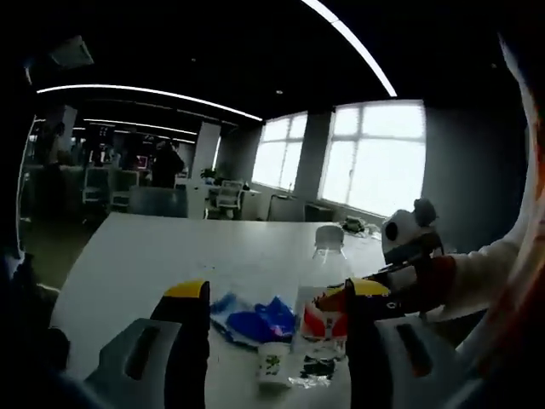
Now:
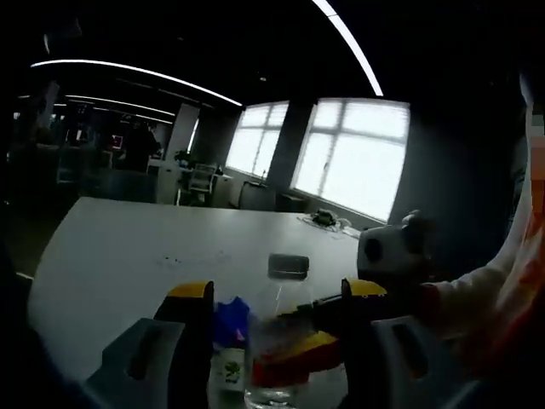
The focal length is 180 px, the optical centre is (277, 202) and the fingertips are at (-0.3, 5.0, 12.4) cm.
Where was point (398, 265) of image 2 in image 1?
[412, 238]
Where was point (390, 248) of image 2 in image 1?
[404, 224]
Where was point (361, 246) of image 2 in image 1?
[383, 232]
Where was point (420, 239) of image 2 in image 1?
[430, 215]
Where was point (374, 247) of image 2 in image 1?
[391, 227]
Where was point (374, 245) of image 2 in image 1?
[391, 226]
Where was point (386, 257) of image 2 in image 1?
[401, 233]
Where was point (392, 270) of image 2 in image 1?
[406, 243]
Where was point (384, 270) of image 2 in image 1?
[401, 244]
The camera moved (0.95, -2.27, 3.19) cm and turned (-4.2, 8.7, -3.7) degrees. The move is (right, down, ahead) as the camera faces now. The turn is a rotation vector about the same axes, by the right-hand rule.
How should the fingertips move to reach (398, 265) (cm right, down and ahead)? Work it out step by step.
Same point in image 1: (412, 238)
Lens distortion: large, but it mostly cancels out here
Without the rotation = (412, 238) rotated by (4.2, -8.7, 3.7) degrees = (370, 229)
Disparity in y = 229 − 265 = -36 px
Pixels from centre = 229 − 202 = 27 px
Depth = (focal length × move down − pixels from centre × move ahead) / disparity = (180 × (-2.27) − 27 × 3.19) / (-36) = (-408.6 − 86.13) / (-36) = -494.73 / (-36) = 13.7 cm
Right of the camera ≈ 11.7 cm
Down from the camera ≈ 6.1 cm
Offset = (right, down, depth) − fingertips = (11.7, 6.1, 13.7) − (-0.3, 5.0, 12.4) = (12.0, 1.1, 1.3) cm
Is that point where the fingertips would close? no
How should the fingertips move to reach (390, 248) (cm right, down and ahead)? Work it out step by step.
Same point in image 1: (404, 224)
Lens distortion: large, but it mostly cancels out here
Without the rotation = (404, 224) rotated by (4.2, -8.7, 3.7) degrees = (365, 216)
Disparity in y = 216 − 248 = -32 px
Pixels from centre = 216 − 202 = 14 px
Depth = (focal length × move down − pixels from centre × move ahead) / disparity = (180 × (-2.27) − 14 × 3.19) / (-32) = (-408.6 − 44.66) / (-32) = -453.26 / (-32) = 14.2 cm
Right of the camera ≈ 10.6 cm
Down from the camera ≈ 4.3 cm
Offset = (right, down, depth) − fingertips = (10.6, 4.3, 14.2) − (-0.3, 5.0, 12.4) = (10.9, -0.7, 1.8) cm
Is that point where the fingertips would close? no
